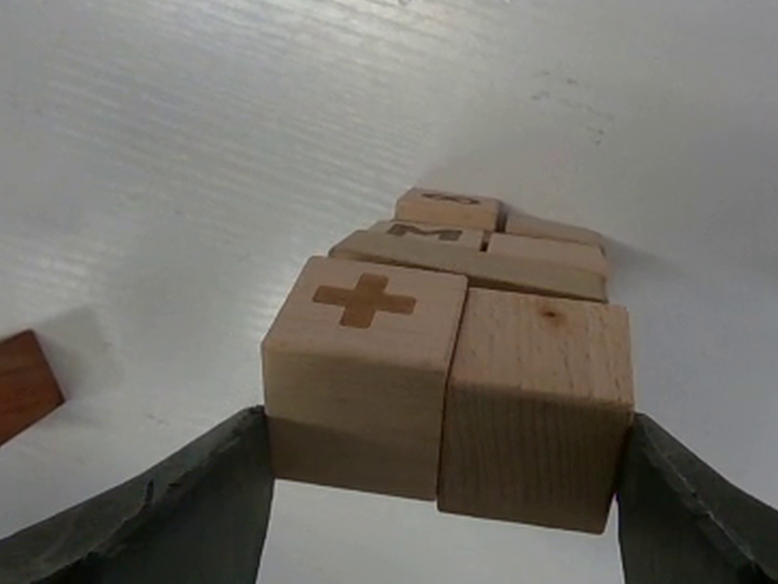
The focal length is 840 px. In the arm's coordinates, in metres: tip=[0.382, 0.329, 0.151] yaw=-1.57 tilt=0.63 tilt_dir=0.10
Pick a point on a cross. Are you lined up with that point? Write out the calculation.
Cross: at (359, 301)
Where the gripper would land if it went straight down: (443, 432)
Offset right in the image ~ -0.014 m
Offset up in the image ~ 0.024 m
Image right, in the arm's axes = (cos(yaw), sin(yaw)) = (cos(-1.57), sin(-1.57)) = (0.001, -1.000)
Image up, in the arm's axes = (-sin(yaw), cos(yaw)) = (1.000, 0.001)
Move = offset right * image right + offset up * image up = -0.014 * (0.001, -1.000) + 0.024 * (1.000, 0.001) = (0.024, 0.014) m
Goal = tip + move = (0.382, 0.329) + (0.024, 0.014) = (0.406, 0.343) m
Distance to move = sqrt(0.024**2 + 0.014**2) = 0.028 m
Lined up (within 0.02 m)? 0.028 >= 0.02, so no
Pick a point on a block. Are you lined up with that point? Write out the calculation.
Block: at (359, 344)
Where the gripper would land if it went straight down: (443, 432)
Offset right in the image ~ -0.012 m
Offset up in the image ~ 0.020 m
Image right, in the arm's axes = (cos(yaw), sin(yaw)) = (cos(-1.57), sin(-1.57)) = (0.001, -1.000)
Image up, in the arm's axes = (-sin(yaw), cos(yaw)) = (1.000, 0.001)
Move = offset right * image right + offset up * image up = -0.012 * (0.001, -1.000) + 0.020 * (1.000, 0.001) = (0.020, 0.012) m
Goal = tip + move = (0.382, 0.329) + (0.020, 0.012) = (0.402, 0.341) m
Distance to move = sqrt(0.020**2 + 0.012**2) = 0.023 m
Lined up (within 0.02 m)? 0.023 >= 0.02, so no
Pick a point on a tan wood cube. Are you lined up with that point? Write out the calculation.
Tan wood cube: at (420, 205)
Where the gripper would land if it went straight down: (443, 432)
Offset right in the image ~ -0.019 m
Offset up in the image ~ 0.030 m
Image right, in the arm's axes = (cos(yaw), sin(yaw)) = (cos(-1.57), sin(-1.57)) = (0.001, -1.000)
Image up, in the arm's axes = (-sin(yaw), cos(yaw)) = (1.000, 0.001)
Move = offset right * image right + offset up * image up = -0.019 * (0.001, -1.000) + 0.030 * (1.000, 0.001) = (0.030, 0.019) m
Goal = tip + move = (0.382, 0.329) + (0.030, 0.019) = (0.412, 0.348) m
Distance to move = sqrt(0.030**2 + 0.019**2) = 0.036 m
Lined up (within 0.02 m)? 0.036 >= 0.02, so no
